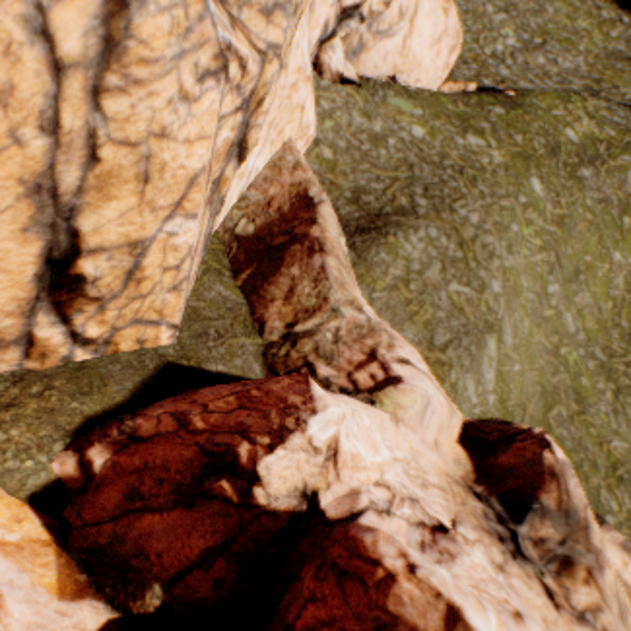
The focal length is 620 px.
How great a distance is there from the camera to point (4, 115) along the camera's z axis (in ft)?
35.1

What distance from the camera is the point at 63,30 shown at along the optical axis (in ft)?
35.3

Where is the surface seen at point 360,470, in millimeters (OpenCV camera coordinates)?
(1069, 3967, 15423)

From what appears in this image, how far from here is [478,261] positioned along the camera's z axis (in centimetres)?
2802

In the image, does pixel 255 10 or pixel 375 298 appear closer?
pixel 255 10

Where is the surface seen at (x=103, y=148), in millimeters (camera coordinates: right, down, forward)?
(-4309, -3277, 12643)

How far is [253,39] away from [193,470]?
1000cm

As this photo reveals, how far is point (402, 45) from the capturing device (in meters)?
36.4

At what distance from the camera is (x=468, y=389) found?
24.4m

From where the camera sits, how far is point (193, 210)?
52.8 ft

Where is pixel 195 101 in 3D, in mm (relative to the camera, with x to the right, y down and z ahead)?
(-2652, -4448, 13793)

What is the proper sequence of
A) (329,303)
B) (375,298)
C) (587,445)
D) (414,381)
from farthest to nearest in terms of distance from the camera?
(587,445) > (375,298) > (329,303) > (414,381)

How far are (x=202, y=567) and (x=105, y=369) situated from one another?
23.9 feet

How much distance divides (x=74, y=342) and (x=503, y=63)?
4918 cm

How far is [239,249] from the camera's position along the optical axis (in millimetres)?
23325

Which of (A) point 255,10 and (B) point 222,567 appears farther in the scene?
(A) point 255,10

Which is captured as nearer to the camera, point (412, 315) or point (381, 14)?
point (412, 315)

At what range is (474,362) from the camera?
82.4 ft

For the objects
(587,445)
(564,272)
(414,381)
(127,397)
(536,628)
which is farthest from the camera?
(564,272)

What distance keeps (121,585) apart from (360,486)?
629 cm

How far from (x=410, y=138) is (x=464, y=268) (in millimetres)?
8210

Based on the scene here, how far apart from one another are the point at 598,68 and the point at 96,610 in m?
63.1

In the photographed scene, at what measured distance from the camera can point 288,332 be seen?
21.1 m
